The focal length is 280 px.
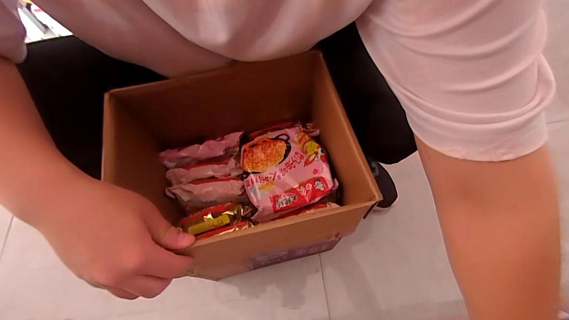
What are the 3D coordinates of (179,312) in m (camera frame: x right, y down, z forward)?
(-0.239, 0.345, 0.640)

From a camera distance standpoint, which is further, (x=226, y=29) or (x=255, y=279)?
(x=255, y=279)

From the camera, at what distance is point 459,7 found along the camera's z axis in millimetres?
183

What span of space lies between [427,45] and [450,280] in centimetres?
58.4

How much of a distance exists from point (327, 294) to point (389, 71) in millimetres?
542

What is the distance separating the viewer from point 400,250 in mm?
683

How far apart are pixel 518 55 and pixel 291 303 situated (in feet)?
1.995

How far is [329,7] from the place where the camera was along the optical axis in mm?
244

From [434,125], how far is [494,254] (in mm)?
132

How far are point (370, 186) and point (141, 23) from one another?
29.8 cm

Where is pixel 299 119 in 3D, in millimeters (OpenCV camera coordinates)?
(28, -76, 531)

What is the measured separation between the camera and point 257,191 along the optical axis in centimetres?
42.9

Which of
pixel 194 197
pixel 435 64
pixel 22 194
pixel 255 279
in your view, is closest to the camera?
pixel 435 64

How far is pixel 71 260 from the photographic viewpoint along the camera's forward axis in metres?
0.246

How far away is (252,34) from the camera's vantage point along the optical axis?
28.0 centimetres

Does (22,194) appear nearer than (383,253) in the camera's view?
Yes

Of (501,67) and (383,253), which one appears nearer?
(501,67)

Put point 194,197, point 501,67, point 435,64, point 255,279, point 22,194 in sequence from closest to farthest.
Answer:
point 501,67
point 435,64
point 22,194
point 194,197
point 255,279

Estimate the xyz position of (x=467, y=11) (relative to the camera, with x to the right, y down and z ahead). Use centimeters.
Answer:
(11.9, -9.6, 18.3)

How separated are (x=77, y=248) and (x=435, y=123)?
0.327 metres

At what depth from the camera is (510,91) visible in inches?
8.67

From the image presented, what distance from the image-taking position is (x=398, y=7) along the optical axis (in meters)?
0.222

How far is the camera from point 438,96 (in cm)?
23.0
